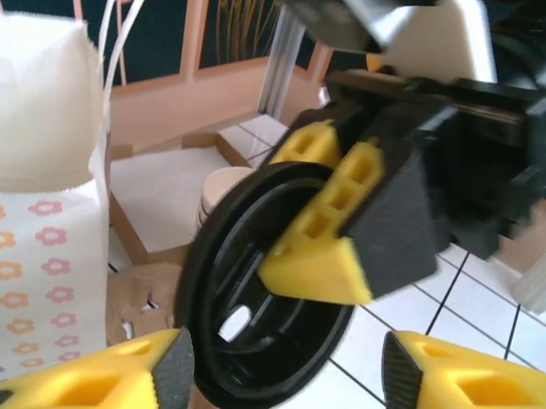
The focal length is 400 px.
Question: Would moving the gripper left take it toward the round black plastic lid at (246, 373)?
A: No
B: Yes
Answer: B

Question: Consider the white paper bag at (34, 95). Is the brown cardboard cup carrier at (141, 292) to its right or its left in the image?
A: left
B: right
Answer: B

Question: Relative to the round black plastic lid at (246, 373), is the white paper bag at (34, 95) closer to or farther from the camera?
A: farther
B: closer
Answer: A

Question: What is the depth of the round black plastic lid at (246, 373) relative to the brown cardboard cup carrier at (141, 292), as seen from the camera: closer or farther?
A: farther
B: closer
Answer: B

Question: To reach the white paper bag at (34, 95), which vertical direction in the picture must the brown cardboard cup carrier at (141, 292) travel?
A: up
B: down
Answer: A

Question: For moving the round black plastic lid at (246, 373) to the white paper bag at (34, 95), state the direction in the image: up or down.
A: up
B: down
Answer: A

